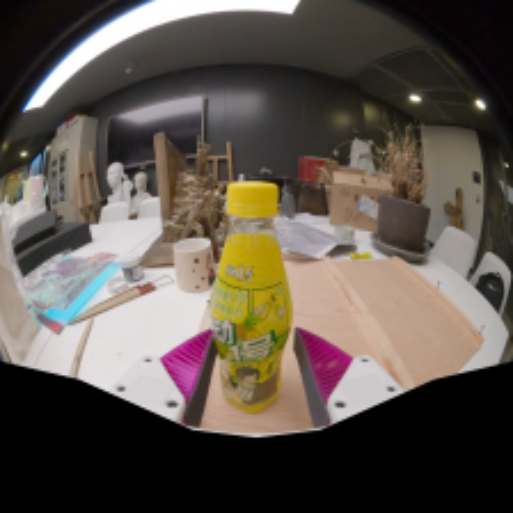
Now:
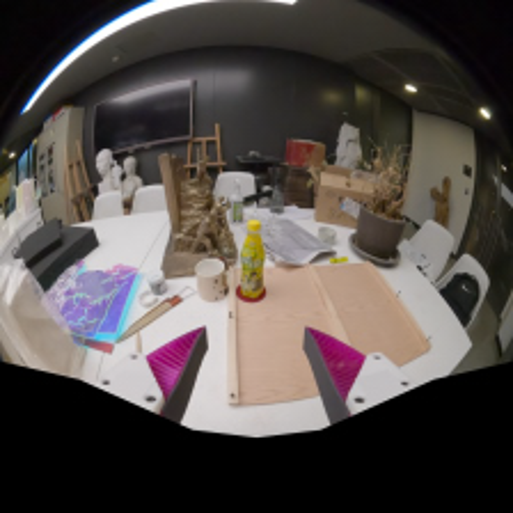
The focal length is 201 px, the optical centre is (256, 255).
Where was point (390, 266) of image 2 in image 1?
[420, 262]
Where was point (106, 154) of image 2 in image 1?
[117, 167]
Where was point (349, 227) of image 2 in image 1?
[368, 230]
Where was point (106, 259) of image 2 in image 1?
[92, 250]
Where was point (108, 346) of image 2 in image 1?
[58, 327]
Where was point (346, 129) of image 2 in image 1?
[358, 145]
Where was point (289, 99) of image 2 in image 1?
[299, 118]
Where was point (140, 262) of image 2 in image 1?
[125, 253]
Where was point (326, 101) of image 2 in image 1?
[336, 122]
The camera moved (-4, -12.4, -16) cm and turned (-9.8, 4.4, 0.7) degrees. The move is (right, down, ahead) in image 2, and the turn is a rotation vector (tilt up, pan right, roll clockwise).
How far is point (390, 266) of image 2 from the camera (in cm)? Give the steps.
Same point in image 1: (420, 262)
Lens distortion: too large to triangulate
Depth ~ 74.1 cm
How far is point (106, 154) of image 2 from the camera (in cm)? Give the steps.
Same point in image 1: (117, 167)
Lens distortion: too large to triangulate
Depth ~ 167.6 cm
